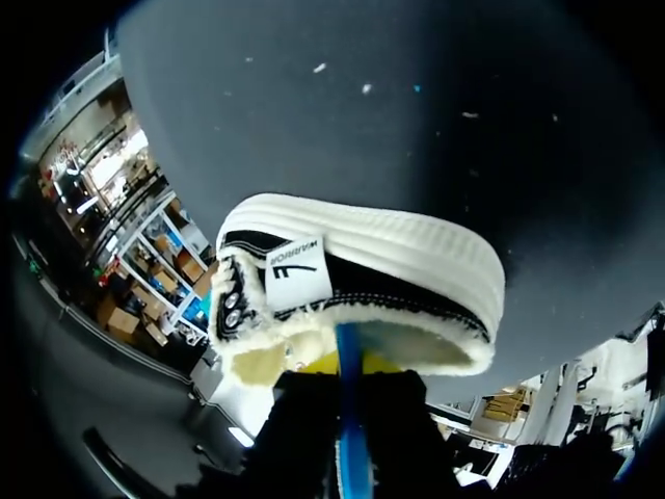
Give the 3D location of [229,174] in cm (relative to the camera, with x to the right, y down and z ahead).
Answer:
(-10.7, -8.4, 16.6)

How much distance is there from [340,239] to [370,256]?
0.063 feet

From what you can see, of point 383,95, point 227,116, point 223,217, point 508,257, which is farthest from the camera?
point 223,217

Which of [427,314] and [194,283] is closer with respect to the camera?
[427,314]

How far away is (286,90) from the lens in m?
0.077

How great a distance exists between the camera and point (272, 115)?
93 millimetres

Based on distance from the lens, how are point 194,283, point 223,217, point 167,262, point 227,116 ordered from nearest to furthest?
point 227,116
point 223,217
point 167,262
point 194,283

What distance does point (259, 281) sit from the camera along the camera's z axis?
0.384 feet

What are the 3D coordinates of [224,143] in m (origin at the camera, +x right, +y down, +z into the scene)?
(-0.096, -0.097, 0.133)

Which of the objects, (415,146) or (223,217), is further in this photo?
(223,217)

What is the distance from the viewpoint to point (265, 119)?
9.7cm

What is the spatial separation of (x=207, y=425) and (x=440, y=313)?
4.647 metres

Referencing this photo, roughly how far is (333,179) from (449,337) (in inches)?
3.76

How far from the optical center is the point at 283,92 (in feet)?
0.256

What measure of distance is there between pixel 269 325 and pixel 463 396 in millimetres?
396

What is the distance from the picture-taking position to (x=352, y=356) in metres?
0.088

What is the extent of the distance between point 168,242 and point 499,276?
300.0 cm

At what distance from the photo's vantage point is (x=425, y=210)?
3.72 inches

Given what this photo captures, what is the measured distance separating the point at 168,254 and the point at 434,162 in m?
3.110

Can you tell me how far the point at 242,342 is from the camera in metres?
0.090

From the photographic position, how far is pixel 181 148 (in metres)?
0.179

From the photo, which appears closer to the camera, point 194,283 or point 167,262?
point 167,262

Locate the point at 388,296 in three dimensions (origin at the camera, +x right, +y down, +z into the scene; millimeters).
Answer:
(16, 12, 85)
